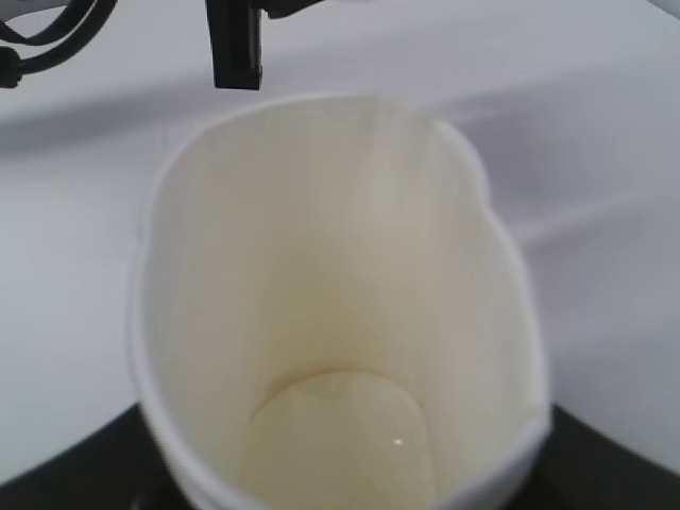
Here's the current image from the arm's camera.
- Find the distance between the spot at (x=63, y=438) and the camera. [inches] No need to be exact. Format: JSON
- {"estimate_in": 9}
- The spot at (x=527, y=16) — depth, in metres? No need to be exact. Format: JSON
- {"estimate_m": 0.47}
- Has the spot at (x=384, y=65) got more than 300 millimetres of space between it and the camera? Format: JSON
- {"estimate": true}
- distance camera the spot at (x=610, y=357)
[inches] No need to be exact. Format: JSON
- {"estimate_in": 9}
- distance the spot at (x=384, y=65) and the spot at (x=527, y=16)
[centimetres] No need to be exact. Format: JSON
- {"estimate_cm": 14}
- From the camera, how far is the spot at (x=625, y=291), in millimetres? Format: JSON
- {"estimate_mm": 259}
